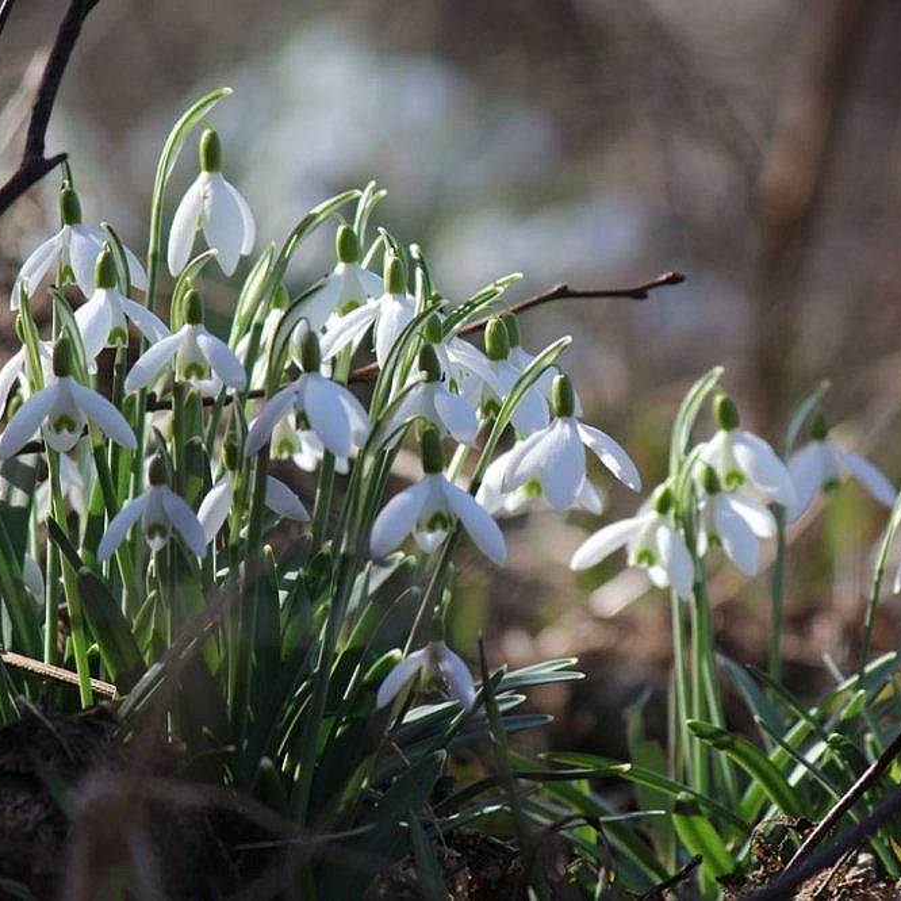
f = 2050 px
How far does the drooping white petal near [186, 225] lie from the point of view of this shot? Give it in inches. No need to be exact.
15 in, roughly.

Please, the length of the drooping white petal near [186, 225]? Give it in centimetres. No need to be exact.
Roughly 2 cm.

